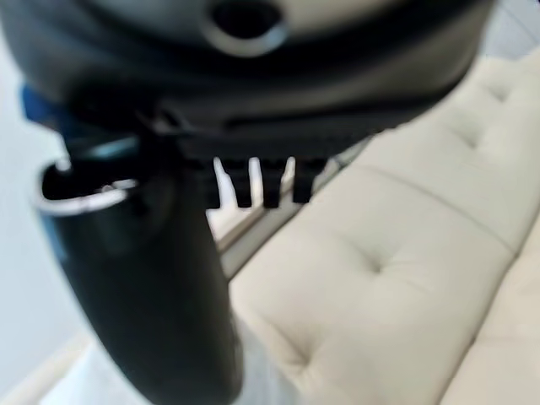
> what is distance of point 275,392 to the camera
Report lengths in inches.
The camera is 8.1 in from point 275,392.
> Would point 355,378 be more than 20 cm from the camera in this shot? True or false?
True.
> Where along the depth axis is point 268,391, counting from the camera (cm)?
About 20.1 cm from the camera.
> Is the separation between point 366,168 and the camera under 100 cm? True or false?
True.
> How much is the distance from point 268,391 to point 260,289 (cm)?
Estimated: 21.8 cm.
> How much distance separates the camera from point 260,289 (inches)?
Looks like 16.5 in.
